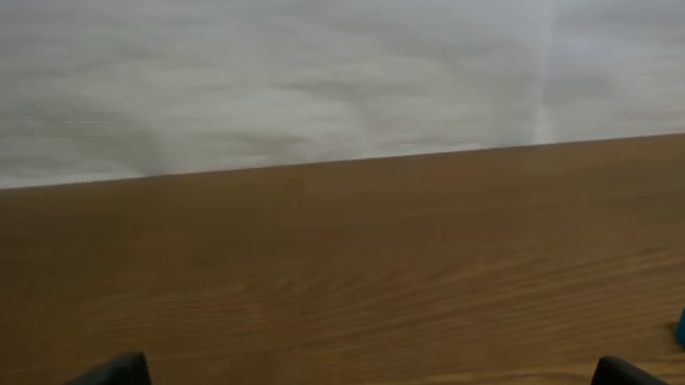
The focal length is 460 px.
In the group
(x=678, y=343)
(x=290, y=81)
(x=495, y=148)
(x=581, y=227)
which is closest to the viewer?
(x=678, y=343)

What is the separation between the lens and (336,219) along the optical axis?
1.620ft

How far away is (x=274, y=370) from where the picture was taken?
316 millimetres

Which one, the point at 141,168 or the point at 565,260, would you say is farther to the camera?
the point at 141,168

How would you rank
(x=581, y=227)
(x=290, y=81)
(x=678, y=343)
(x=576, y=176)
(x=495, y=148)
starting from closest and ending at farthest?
(x=678, y=343) < (x=581, y=227) < (x=576, y=176) < (x=290, y=81) < (x=495, y=148)

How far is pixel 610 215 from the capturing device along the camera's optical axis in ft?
1.481

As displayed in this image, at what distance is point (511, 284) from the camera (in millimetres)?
372

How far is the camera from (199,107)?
1.955 ft

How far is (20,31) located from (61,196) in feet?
0.657

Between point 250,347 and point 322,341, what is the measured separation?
5.4cm

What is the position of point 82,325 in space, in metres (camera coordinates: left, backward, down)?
(0.213, -0.379, 0.109)

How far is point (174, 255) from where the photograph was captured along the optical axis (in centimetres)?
45.9

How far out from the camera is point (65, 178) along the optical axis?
0.636 meters

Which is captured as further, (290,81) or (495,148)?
(495,148)

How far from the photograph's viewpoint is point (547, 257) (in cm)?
39.9

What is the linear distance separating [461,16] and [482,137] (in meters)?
0.160

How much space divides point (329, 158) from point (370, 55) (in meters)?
0.146

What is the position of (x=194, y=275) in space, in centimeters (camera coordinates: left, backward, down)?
(13.6, -42.6, 7.7)

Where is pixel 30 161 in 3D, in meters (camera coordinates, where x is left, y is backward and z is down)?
(0.412, -0.624, -0.040)

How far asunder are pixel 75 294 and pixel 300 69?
13.68 inches

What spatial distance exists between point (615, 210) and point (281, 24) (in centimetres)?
42.5

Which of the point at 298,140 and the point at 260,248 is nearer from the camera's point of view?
the point at 260,248

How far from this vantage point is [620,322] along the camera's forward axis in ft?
1.055
